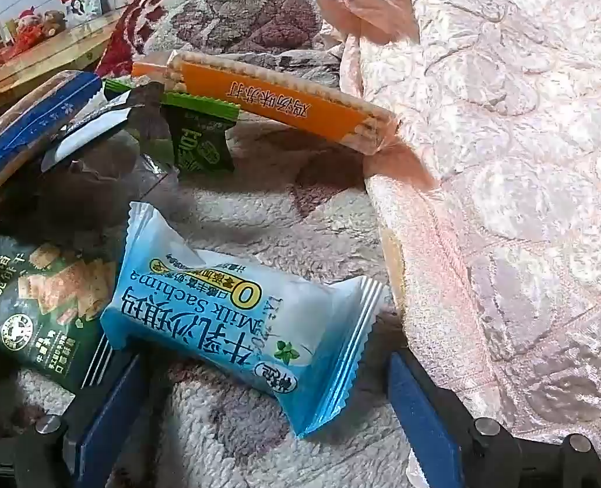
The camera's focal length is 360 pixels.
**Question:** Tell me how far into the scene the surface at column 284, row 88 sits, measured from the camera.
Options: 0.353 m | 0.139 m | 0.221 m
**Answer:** 0.139 m

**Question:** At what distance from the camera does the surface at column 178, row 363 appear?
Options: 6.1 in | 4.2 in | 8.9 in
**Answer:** 4.2 in

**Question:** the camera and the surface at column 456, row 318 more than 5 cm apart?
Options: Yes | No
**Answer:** Yes

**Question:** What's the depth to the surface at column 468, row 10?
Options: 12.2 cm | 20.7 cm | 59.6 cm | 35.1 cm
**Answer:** 12.2 cm

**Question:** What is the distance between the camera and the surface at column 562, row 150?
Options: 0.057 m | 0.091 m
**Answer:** 0.091 m

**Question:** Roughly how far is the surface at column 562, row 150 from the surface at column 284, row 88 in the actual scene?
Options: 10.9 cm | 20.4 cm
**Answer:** 10.9 cm

